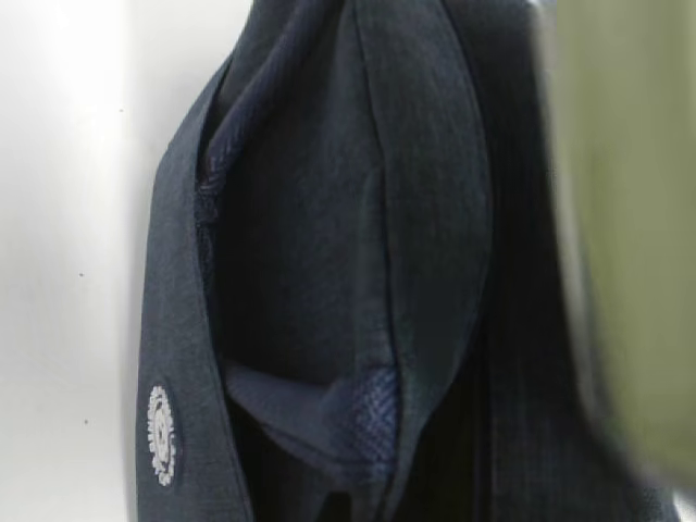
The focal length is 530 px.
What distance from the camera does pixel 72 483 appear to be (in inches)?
10.35

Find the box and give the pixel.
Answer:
(630,218)

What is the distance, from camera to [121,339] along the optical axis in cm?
28.9

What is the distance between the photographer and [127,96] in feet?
1.086

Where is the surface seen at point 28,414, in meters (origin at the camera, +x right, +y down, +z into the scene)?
(-0.157, 0.084, 0.266)

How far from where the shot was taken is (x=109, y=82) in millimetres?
330

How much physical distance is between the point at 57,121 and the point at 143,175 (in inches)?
2.23

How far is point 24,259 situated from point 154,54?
150mm

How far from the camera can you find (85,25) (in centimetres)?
33.6

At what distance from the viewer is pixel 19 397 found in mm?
267

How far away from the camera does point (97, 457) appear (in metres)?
0.269

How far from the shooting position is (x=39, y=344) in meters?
0.277

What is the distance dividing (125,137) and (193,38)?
8.5 cm

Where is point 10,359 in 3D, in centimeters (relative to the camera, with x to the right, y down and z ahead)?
(-16.9, 5.8, 27.1)

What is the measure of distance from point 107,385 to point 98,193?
0.108 meters
